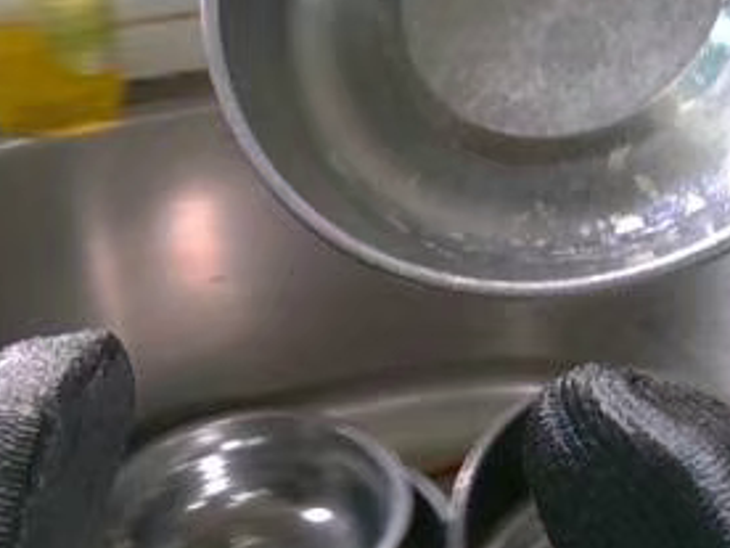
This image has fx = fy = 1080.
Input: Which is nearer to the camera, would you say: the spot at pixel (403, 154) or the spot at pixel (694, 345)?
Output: spot at pixel (403, 154)
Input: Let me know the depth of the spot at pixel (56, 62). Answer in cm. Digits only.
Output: 47.4
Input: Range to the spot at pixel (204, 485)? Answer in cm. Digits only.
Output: 50.9
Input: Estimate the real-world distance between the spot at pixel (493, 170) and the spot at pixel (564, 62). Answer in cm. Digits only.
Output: 3.5
